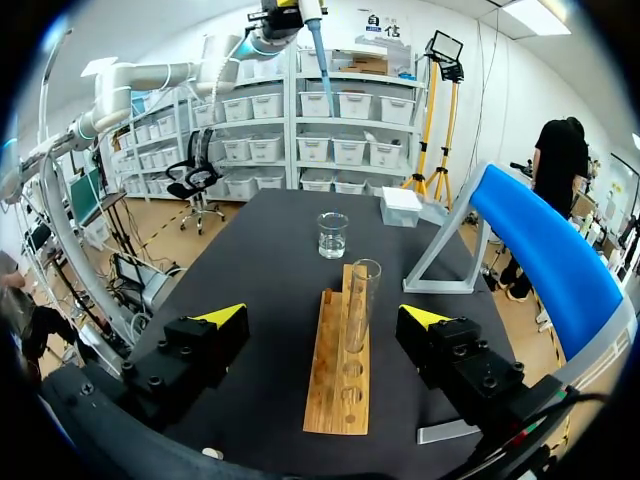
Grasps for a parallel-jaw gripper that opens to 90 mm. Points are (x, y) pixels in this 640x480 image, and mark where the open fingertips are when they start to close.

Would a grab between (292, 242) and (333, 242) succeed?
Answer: No

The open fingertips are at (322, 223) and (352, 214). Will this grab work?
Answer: No

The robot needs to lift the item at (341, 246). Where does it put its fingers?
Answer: [[312, 231], [351, 233]]

